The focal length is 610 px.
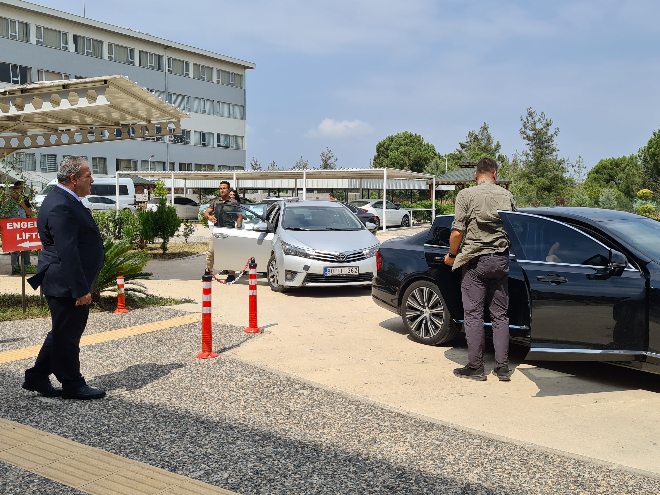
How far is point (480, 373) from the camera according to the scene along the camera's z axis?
560 centimetres

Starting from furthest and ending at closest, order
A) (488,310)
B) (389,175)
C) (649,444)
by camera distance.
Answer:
1. (389,175)
2. (488,310)
3. (649,444)

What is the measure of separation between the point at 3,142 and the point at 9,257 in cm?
307

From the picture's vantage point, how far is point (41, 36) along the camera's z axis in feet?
138

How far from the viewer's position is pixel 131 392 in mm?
5289

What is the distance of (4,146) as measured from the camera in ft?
50.1

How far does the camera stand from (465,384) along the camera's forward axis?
18.0 feet

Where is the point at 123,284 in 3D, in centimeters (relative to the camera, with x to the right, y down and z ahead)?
(-305, 55, 912)

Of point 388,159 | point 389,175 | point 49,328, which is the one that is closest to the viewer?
point 49,328

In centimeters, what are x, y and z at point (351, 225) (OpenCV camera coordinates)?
(42, -42, 1170)

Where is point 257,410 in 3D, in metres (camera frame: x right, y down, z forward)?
(-0.57, 1.28, 4.78)

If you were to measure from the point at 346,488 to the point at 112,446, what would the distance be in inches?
65.7

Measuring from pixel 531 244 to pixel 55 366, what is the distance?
4.38 meters

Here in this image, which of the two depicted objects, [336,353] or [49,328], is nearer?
[336,353]

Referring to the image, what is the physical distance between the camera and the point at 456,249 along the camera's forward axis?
5.71 metres

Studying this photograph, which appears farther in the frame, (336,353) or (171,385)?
(336,353)

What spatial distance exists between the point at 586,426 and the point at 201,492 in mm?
2804

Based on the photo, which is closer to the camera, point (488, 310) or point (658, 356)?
point (658, 356)

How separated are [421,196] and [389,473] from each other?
56.2 m

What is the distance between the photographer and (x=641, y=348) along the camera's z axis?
4800 millimetres

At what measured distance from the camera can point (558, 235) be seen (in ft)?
18.6

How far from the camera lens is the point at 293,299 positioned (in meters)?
10.3

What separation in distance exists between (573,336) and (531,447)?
144cm
